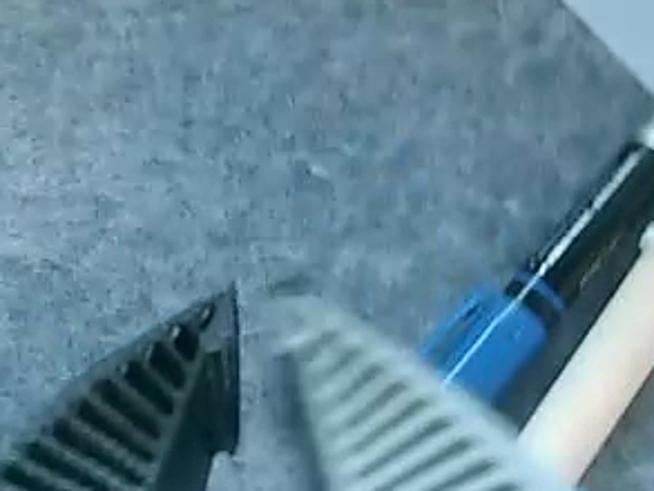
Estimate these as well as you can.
What's the camera's distance to the blue pen at x=512, y=324 (cm)? Reply in plain English. Its depth is about 18.9 centimetres.
Let me know the depth of the surface at x=521, y=398. Answer in cm. Reply in plain English. Somewhere near 19.1 centimetres.
What's the z-distance of the surface at x=527, y=36 from the camera (cm)? Reply in plain English. Maybe 21.3 centimetres.
